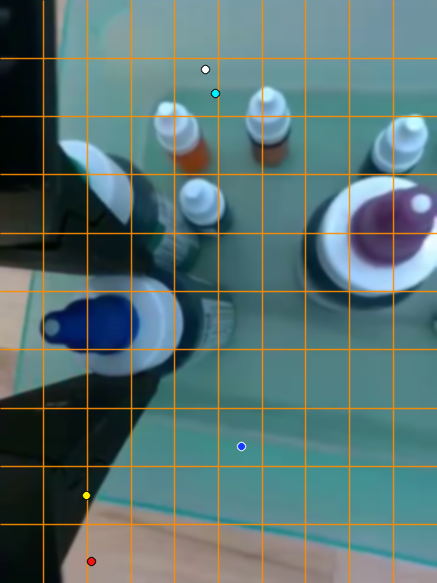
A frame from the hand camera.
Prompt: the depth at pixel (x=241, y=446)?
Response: 19.1 centimetres

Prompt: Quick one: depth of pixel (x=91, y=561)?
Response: 20.4 centimetres

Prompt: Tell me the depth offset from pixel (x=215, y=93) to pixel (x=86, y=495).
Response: -13.8 centimetres

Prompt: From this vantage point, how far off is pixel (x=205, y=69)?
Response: 20.5 centimetres

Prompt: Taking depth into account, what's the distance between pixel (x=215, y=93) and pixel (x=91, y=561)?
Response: 25.2 centimetres

